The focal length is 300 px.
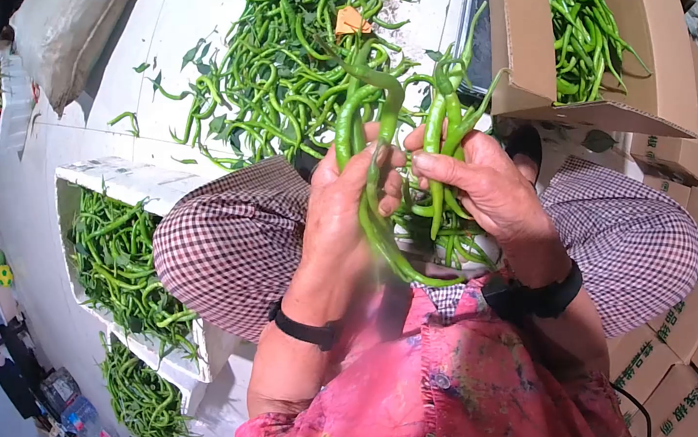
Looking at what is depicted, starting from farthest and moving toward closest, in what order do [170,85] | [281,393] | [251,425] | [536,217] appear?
[170,85] > [281,393] > [251,425] > [536,217]

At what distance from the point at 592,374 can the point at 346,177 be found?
0.318m

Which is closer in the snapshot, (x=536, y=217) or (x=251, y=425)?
(x=536, y=217)

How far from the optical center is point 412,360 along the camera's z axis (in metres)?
0.241

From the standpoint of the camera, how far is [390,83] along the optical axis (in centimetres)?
19.5

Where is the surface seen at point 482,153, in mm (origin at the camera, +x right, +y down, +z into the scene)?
(113, -56, 235)

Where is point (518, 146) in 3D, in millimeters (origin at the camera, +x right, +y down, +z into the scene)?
(362, -157, 560)

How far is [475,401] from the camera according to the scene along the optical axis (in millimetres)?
189

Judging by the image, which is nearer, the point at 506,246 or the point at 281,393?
the point at 506,246

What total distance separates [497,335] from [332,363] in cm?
22.3

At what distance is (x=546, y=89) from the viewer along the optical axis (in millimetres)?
252

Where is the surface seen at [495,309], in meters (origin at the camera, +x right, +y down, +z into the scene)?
(0.157, 0.098, 0.286)

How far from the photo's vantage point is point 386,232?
0.272 metres

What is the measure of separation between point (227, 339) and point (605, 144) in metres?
1.059

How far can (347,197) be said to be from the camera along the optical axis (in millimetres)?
232

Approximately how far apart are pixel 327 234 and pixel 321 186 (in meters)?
0.044

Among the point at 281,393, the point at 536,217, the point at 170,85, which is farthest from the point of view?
the point at 170,85

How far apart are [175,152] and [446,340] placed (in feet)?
2.547

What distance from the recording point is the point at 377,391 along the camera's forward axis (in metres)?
0.225

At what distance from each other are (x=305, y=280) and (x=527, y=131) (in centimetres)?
57.1

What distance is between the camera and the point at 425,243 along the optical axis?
63.8cm

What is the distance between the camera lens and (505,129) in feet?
1.852
